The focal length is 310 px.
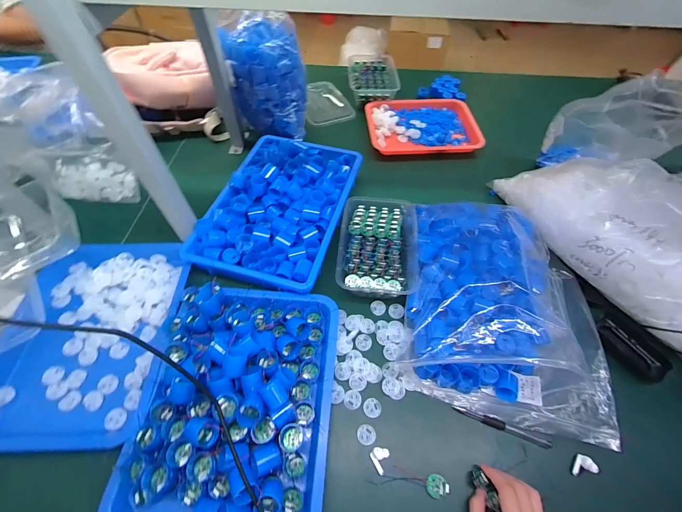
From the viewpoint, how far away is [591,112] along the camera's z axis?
2.046 feet

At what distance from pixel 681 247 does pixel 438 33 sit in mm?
2103

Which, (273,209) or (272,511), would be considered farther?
(273,209)

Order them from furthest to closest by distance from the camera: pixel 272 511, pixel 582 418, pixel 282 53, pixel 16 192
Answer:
pixel 282 53
pixel 16 192
pixel 582 418
pixel 272 511

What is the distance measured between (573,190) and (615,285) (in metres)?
0.183

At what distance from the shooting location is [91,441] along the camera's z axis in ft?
1.383

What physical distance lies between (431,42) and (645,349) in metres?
2.258

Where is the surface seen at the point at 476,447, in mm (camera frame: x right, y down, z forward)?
(193, 273, 447)

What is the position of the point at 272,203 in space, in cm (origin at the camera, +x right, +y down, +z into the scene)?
(-13.7, -10.4, 62.6)

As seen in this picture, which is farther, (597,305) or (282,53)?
(282,53)

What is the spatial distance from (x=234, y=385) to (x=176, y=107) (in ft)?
2.445

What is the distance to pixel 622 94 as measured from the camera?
0.577 metres

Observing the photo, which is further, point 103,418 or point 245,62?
point 245,62

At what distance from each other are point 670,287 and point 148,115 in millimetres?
1172

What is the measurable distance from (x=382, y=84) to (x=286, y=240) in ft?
2.051

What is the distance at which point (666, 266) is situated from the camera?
0.470 m

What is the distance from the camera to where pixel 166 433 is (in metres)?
0.393

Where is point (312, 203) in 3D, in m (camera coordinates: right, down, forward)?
(-0.054, -0.098, 0.590)

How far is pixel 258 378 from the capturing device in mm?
419

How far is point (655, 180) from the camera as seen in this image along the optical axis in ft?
1.683

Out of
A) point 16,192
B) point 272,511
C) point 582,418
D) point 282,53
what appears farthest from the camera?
point 282,53

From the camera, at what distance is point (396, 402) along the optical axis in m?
0.468

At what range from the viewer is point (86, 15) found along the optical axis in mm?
330
